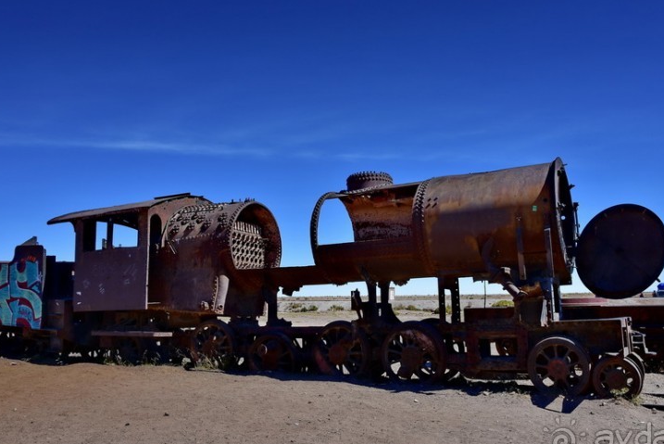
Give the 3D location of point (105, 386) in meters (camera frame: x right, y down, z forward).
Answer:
(-3.78, 2.73, 10.00)

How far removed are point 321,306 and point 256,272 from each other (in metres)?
41.6

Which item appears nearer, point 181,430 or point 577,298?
point 181,430

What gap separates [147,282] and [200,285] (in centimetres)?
124

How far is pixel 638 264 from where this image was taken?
9.69 metres

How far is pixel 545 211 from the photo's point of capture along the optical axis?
29.3 ft

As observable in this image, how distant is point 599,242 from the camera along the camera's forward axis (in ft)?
32.9

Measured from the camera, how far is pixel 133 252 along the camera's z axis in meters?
13.1

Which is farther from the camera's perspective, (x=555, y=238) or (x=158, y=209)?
(x=158, y=209)

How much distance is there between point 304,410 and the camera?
7808 mm

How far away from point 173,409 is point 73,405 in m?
1.67

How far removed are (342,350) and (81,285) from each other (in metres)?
6.78

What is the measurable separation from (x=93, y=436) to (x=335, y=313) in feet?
107

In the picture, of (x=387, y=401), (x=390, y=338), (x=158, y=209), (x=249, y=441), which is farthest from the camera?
(x=158, y=209)

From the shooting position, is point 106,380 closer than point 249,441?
No

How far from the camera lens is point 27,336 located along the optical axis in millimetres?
15260

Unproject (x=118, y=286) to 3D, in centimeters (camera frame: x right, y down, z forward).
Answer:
(-473, 144, 1326)

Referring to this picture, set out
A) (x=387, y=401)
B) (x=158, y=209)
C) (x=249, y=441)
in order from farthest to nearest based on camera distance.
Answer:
(x=158, y=209)
(x=387, y=401)
(x=249, y=441)

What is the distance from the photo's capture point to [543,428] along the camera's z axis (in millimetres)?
6706

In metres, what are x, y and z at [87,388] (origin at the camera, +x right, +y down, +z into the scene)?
(-4.00, 2.73, 9.82)

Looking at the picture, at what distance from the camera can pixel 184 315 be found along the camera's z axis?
13.0 m

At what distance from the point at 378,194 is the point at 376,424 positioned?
4939 millimetres

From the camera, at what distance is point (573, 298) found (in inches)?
460
